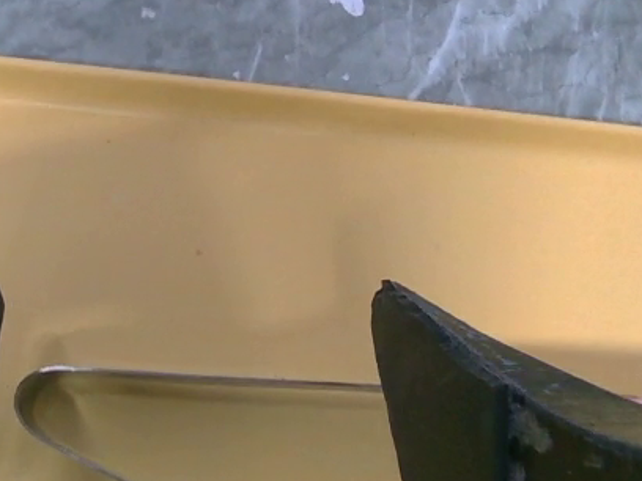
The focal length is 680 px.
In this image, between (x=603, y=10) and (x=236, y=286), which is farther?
(x=603, y=10)

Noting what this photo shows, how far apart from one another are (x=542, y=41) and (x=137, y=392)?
16.7 centimetres

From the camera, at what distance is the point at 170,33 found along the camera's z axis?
0.652 feet

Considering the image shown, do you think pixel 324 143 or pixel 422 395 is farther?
pixel 324 143

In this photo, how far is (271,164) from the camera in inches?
7.68

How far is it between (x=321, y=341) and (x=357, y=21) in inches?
3.97

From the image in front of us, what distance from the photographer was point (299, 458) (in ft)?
0.587

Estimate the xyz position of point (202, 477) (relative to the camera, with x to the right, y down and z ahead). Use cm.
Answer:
(-3.0, 6.0, 17.2)

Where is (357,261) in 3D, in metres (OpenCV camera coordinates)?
(0.009, 0.006, 0.195)

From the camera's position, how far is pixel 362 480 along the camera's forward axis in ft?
0.597

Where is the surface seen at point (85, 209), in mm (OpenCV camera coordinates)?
(-64, -8, 179)

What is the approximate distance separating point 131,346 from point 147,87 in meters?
0.071

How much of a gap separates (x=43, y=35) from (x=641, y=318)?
0.631 ft

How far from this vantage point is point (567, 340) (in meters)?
0.205

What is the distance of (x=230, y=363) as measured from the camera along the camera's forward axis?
7.08 inches

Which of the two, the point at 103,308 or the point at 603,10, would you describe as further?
the point at 603,10

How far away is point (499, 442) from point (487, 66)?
0.157m

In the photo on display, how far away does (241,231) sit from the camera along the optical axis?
0.619ft

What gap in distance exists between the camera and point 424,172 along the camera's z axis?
20.6cm

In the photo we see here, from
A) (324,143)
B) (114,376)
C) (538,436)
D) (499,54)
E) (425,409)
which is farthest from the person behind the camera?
(499,54)

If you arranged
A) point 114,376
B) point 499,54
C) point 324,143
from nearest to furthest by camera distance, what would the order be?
point 114,376
point 324,143
point 499,54

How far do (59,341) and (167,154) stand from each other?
0.059 meters

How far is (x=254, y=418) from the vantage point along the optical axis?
17.8 centimetres
